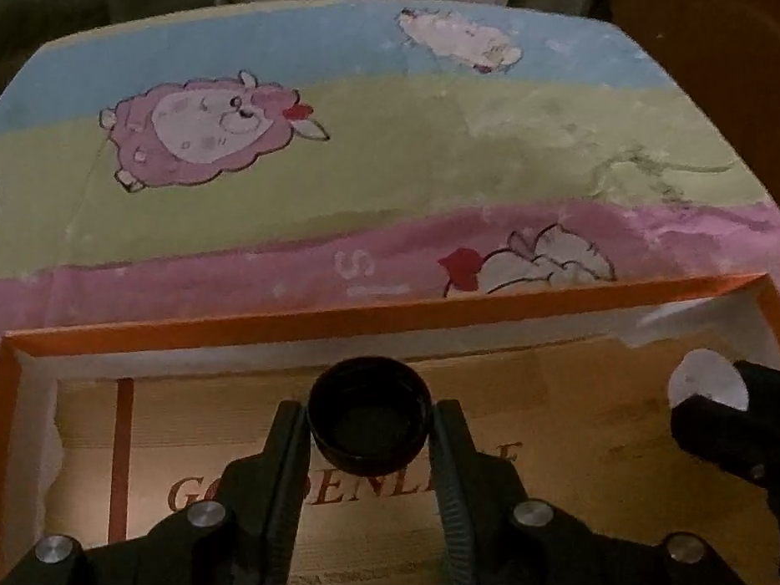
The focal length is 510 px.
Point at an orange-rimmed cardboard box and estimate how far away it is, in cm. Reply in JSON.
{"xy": [378, 320], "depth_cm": 15.8}
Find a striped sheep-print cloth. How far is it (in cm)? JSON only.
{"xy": [336, 134], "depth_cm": 26.0}
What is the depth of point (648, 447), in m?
0.16
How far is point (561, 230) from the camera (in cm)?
22.5
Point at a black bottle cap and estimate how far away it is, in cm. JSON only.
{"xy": [370, 414], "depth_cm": 13.0}
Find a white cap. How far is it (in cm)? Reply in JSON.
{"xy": [704, 378], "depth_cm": 14.6}
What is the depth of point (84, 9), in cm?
130.7
